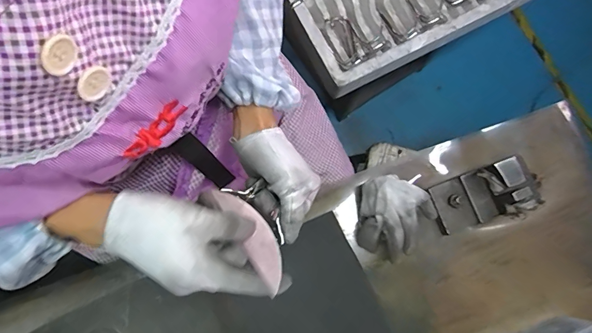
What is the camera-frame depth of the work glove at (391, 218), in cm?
46.4
